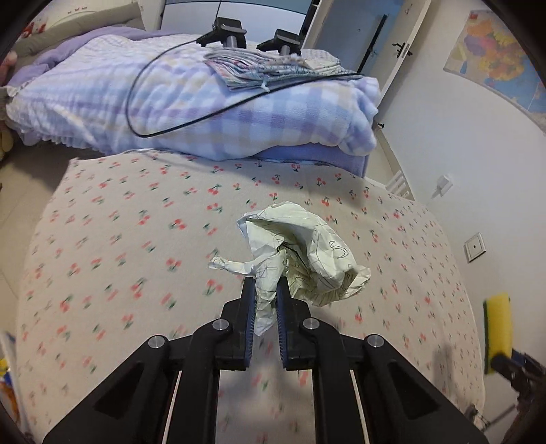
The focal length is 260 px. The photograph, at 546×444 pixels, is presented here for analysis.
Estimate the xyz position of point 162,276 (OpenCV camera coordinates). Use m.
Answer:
(-0.098, 0.042, 0.175)

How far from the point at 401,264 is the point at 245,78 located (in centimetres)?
35.0

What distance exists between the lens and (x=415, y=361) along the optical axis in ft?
0.600

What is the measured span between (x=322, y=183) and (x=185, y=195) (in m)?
0.199

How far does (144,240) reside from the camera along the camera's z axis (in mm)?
189

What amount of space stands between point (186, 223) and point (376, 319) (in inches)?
9.64

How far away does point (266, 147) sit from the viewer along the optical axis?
0.262m

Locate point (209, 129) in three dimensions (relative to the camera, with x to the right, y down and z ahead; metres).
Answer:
(-0.072, -0.128, 0.237)

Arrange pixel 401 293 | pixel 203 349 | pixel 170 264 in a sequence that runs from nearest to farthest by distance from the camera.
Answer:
pixel 203 349, pixel 170 264, pixel 401 293

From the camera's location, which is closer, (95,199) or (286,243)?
(286,243)

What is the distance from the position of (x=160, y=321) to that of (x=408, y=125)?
1831 millimetres

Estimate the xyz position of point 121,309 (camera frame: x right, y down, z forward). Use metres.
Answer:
(-0.130, 0.070, 0.145)

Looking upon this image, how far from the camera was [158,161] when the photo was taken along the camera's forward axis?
0.255 m

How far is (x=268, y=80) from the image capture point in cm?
21.5

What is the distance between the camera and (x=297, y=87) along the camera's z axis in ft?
0.719

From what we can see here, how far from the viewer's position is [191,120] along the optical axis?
0.234m

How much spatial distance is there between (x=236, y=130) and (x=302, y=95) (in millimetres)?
92

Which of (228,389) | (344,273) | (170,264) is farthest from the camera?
(170,264)

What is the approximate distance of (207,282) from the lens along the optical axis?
18.6cm

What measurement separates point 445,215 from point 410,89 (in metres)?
1.300

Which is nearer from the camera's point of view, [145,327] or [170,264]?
[145,327]

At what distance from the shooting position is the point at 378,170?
1.265m

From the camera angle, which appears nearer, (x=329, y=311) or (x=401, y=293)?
(x=329, y=311)
